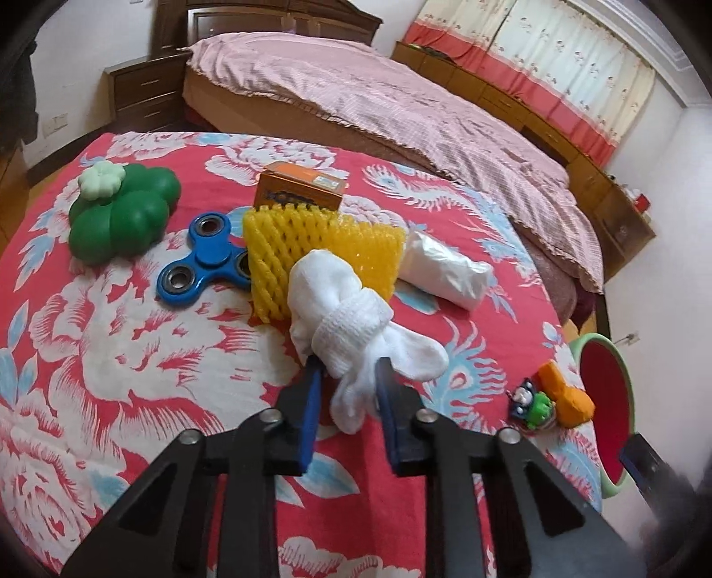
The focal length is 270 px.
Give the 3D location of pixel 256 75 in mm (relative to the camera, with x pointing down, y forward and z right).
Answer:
(-800, 716, -351)

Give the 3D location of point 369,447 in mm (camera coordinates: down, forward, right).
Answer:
(76, 120, 8)

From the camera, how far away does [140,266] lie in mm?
132

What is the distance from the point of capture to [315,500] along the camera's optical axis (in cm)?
9.8

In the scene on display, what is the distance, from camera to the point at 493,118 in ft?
4.708

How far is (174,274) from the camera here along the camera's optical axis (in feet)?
0.434

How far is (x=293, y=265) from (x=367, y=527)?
0.443ft

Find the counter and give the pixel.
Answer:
[110, 356]

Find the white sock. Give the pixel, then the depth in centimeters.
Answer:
(356,328), 10.9 centimeters

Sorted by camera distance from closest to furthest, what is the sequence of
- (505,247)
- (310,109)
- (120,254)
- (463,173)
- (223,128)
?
(120,254), (505,247), (463,173), (310,109), (223,128)

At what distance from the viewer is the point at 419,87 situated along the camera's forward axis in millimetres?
1220

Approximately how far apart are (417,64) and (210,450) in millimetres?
3413

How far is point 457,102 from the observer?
1315 millimetres

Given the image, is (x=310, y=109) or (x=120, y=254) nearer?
(x=120, y=254)

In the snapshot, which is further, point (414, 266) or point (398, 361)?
point (414, 266)

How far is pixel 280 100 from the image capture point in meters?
0.679

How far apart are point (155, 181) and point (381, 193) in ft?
0.650

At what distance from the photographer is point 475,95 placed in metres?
2.045
